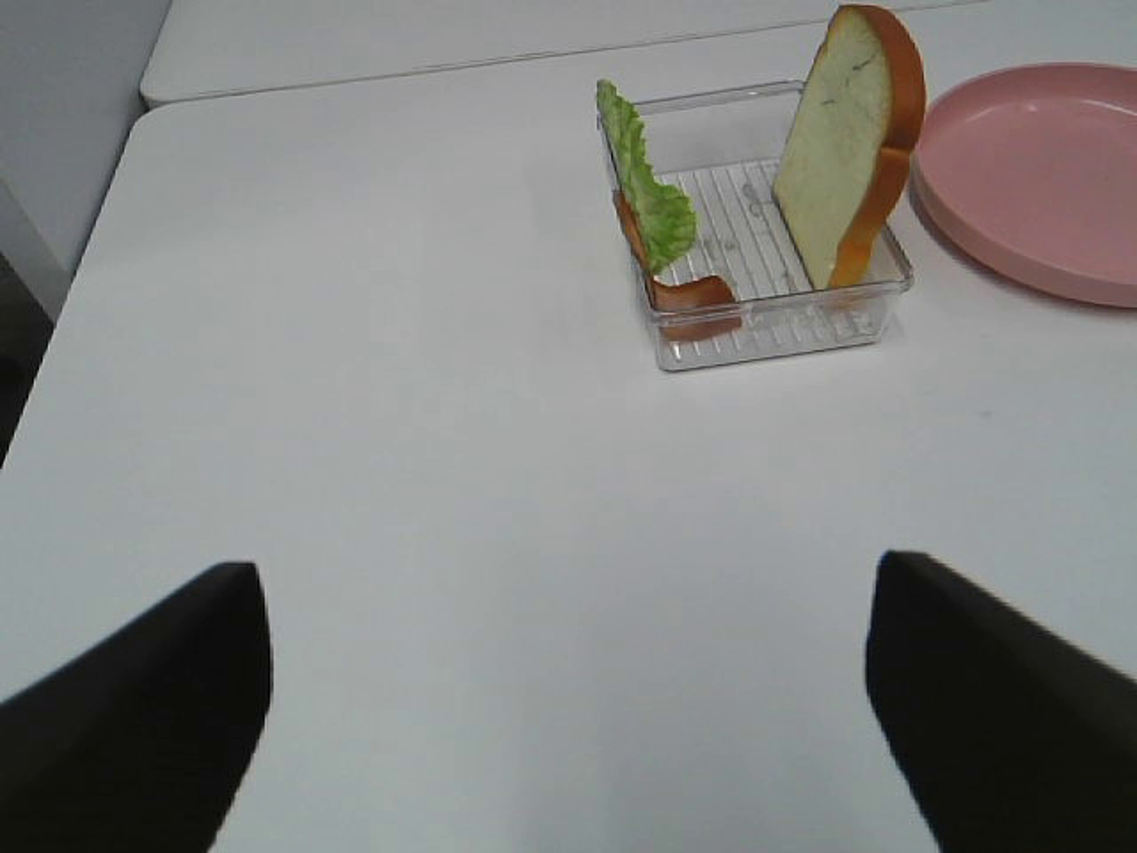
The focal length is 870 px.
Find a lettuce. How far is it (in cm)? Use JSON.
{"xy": [665, 212], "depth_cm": 46.5}
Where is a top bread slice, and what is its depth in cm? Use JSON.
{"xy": [842, 173], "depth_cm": 45.6}
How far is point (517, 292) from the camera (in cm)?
52.2
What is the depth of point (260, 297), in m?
0.534
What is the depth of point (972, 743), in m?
0.096
